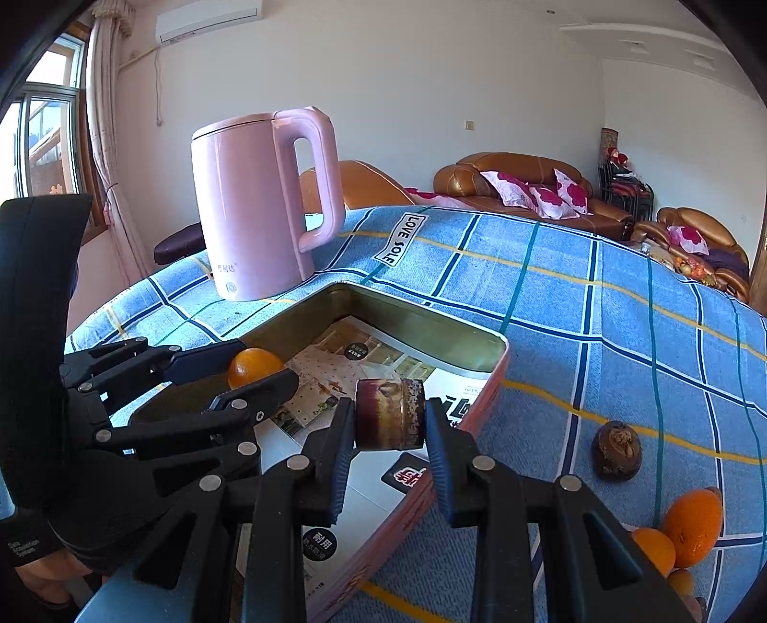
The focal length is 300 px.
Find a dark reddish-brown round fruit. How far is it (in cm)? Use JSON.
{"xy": [389, 414], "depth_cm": 11.4}
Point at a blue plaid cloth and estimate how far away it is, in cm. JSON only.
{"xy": [575, 297], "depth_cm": 25.3}
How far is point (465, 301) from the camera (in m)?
0.285
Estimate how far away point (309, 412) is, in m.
0.187
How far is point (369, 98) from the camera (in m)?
1.741
